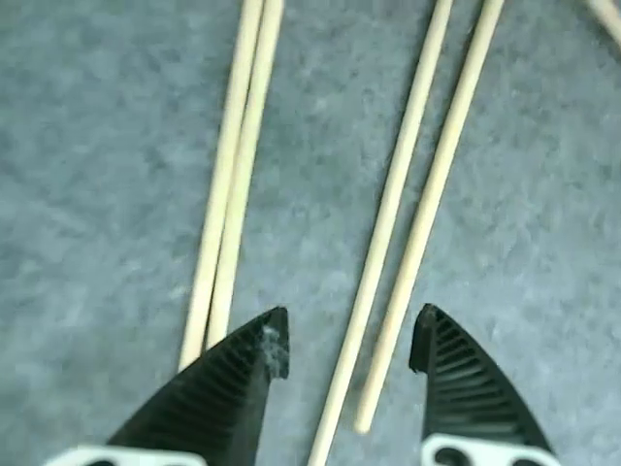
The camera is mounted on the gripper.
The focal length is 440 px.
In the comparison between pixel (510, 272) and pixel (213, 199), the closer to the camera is pixel (213, 199).
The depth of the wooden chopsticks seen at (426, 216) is 6.5 inches.
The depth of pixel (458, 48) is 6.3 inches.
